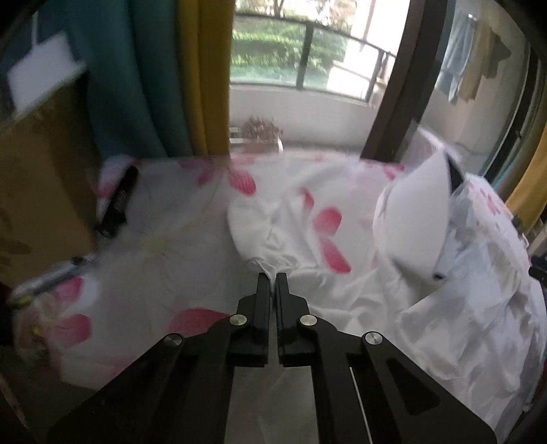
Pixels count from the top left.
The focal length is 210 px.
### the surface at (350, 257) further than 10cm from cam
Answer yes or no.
yes

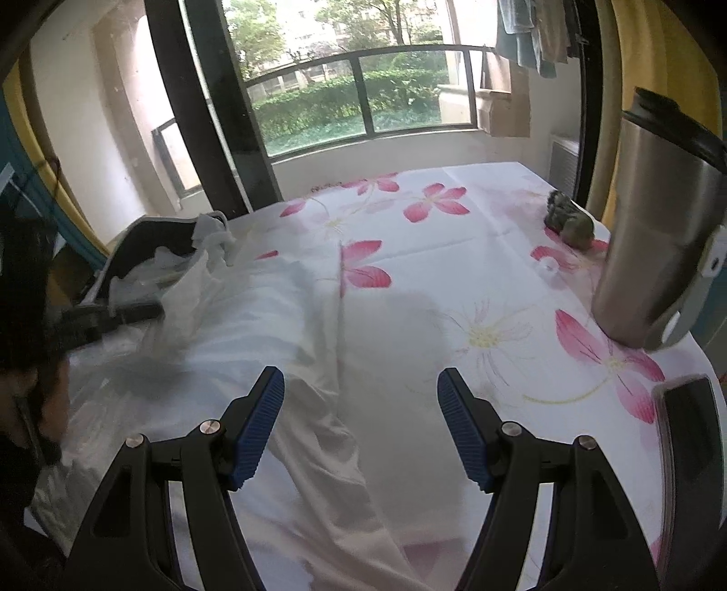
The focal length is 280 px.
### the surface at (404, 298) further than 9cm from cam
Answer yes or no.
yes

